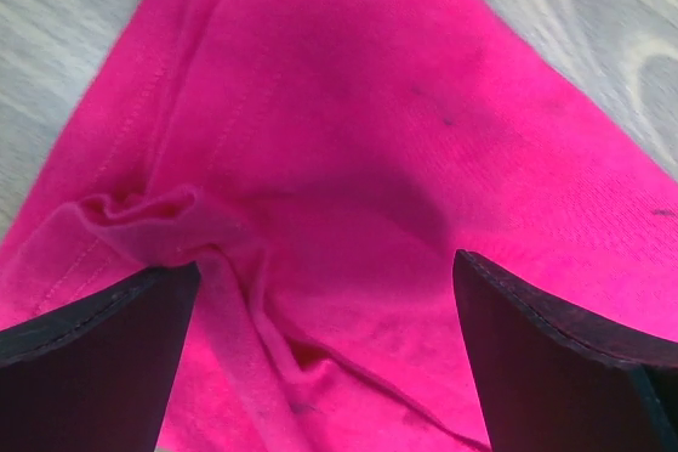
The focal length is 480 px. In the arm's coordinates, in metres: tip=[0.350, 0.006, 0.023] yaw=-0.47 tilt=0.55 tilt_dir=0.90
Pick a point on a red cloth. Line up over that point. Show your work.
Red cloth: at (311, 118)
Going straight down, the gripper lands at: (323, 256)
Gap right in the picture ≈ -0.003 m
Gap up in the picture ≈ 0.045 m
Picture right, in the arm's axes = (cos(yaw), sin(yaw)) = (cos(-0.47), sin(-0.47)) = (0.892, -0.453)
Picture up, in the arm's axes = (-sin(yaw), cos(yaw)) = (0.453, 0.892)
Move = gap right * picture right + gap up * picture up = -0.003 * (0.892, -0.453) + 0.045 * (0.453, 0.892) = (0.018, 0.041) m
New position = tip + move = (0.350, 0.006) + (0.018, 0.041) = (0.368, 0.047) m
Length of the move = sqrt(0.018^2 + 0.041^2) = 0.045 m
Lined up already (within 0.02 m)? 0.045 >= 0.02, so no
